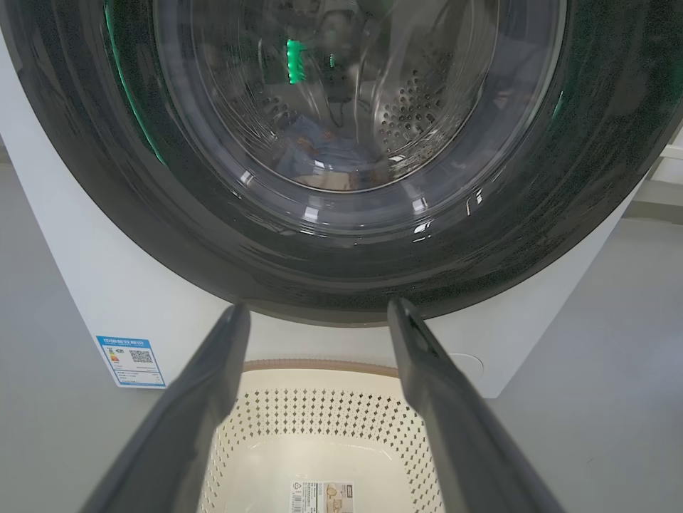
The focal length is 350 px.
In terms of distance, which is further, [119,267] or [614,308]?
[614,308]

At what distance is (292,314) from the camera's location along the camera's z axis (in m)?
0.36

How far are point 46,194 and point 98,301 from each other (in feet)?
0.46

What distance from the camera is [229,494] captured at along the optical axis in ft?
1.36

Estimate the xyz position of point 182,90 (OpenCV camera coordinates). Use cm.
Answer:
(-12.9, -13.4, 26.8)

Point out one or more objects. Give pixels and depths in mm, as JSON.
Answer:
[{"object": "door", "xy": [515, 234], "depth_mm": 311}]

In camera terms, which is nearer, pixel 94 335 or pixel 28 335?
pixel 94 335

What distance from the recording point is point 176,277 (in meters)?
0.36

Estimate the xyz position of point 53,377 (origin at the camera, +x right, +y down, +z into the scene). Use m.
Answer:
(-0.442, 0.186, 0.502)

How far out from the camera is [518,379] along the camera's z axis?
2.007 ft

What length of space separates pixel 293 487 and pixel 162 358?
9.30 inches

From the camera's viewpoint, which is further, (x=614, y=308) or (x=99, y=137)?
(x=614, y=308)

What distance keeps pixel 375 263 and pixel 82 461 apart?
45.3cm

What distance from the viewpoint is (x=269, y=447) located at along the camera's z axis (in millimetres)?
467

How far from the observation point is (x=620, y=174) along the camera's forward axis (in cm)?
26.9

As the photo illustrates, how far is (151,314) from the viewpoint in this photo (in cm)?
39.9

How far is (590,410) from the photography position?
1.895ft

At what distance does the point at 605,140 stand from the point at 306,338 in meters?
0.36
